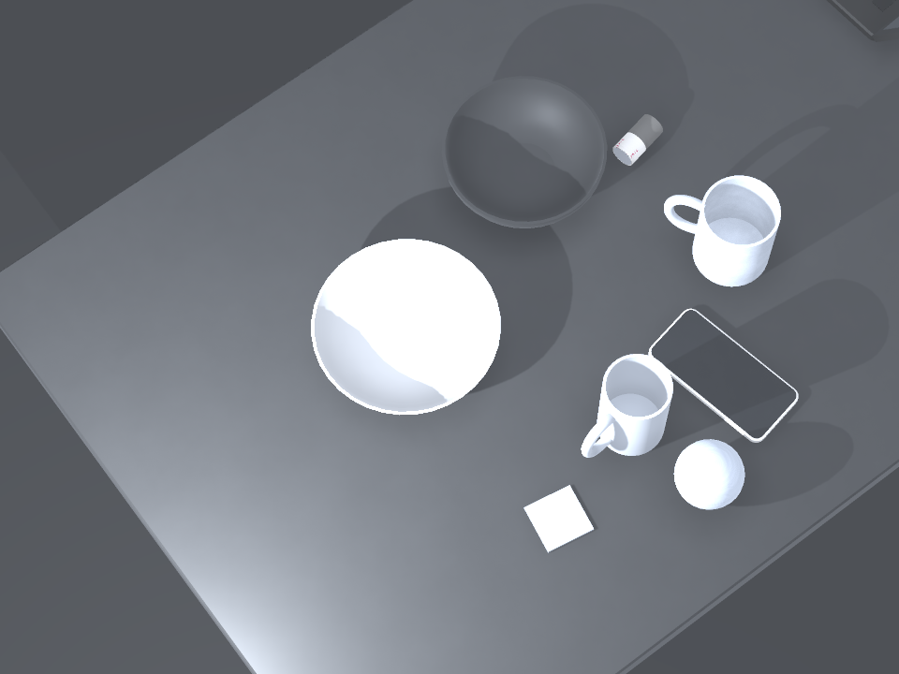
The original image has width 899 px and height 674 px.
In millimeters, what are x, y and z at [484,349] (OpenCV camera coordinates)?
(34, 12, 2134)

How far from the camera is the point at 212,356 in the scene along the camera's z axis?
7.123 feet

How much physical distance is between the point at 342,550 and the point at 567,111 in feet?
1.660

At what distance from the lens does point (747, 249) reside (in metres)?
2.107

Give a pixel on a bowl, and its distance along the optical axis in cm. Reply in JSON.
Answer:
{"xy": [405, 327], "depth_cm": 217.5}

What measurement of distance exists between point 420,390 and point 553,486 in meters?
0.161

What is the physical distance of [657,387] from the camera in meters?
2.097

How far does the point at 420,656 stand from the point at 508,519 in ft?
0.518

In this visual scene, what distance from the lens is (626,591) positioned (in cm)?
207.7

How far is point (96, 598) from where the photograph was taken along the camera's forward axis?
112.92 inches

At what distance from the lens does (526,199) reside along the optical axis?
2225mm

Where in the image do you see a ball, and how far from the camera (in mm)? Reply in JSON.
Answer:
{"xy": [709, 474], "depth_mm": 2050}

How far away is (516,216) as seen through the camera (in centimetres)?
221.0

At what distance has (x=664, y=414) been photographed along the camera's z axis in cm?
205.1

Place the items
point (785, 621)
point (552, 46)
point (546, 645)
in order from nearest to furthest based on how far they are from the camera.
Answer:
1. point (546, 645)
2. point (552, 46)
3. point (785, 621)

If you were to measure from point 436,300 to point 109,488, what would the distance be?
2.945ft

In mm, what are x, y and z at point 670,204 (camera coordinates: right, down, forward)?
(217, -130, 2150)

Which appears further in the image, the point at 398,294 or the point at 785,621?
the point at 785,621

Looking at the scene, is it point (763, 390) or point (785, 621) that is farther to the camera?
point (785, 621)
